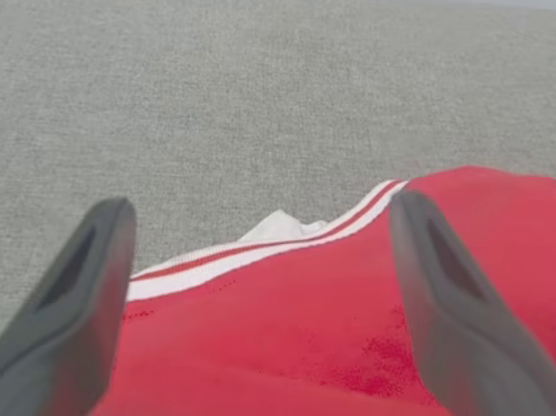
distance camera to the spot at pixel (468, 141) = 12.5 inches
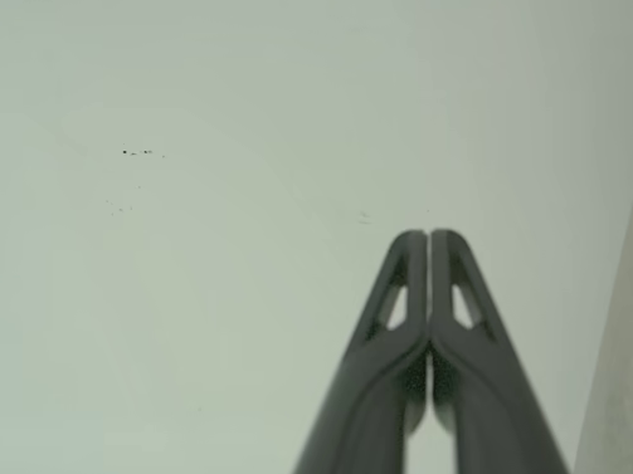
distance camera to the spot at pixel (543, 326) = 30.7 inches
